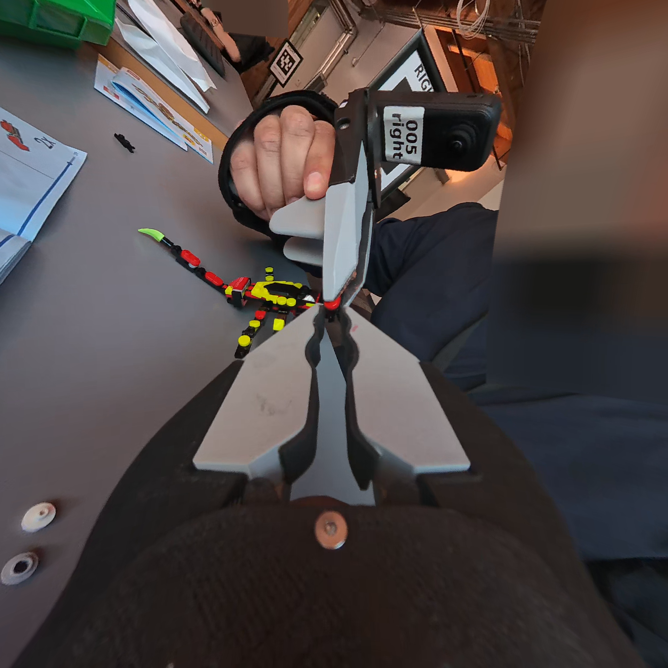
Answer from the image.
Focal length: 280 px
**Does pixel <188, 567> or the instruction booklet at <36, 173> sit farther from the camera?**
the instruction booklet at <36, 173>

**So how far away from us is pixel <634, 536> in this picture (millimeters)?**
around 191 millimeters

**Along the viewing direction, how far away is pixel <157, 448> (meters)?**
around 0.067 meters

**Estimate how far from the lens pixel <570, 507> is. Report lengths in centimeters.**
around 20.9 centimeters

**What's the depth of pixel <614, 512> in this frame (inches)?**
around 7.7 inches

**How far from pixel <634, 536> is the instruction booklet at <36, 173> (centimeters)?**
around 46.8 centimeters

